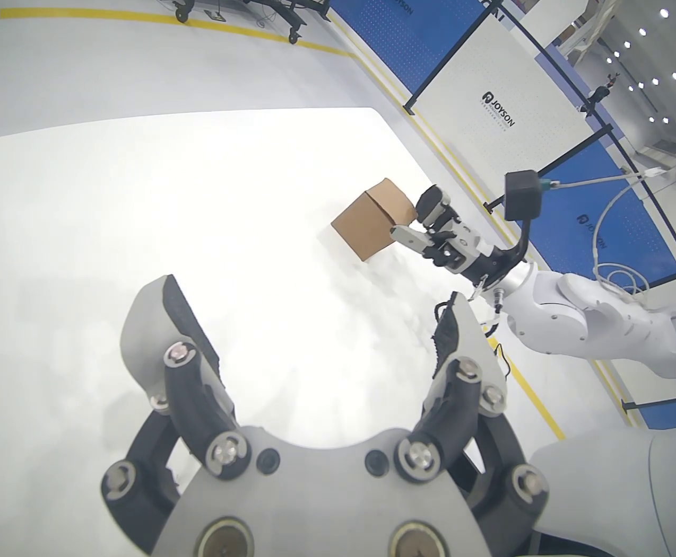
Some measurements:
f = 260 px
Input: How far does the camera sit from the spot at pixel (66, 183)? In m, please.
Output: Approximately 0.209 m.
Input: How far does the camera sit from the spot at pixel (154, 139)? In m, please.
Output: Approximately 0.281 m.
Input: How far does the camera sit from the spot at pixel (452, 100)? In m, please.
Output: Approximately 2.627 m.
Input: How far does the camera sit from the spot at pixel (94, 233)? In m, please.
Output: Approximately 0.210 m.
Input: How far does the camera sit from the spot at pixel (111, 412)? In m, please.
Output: Approximately 0.171 m.
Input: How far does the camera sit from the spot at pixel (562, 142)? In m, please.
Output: Approximately 2.275 m.
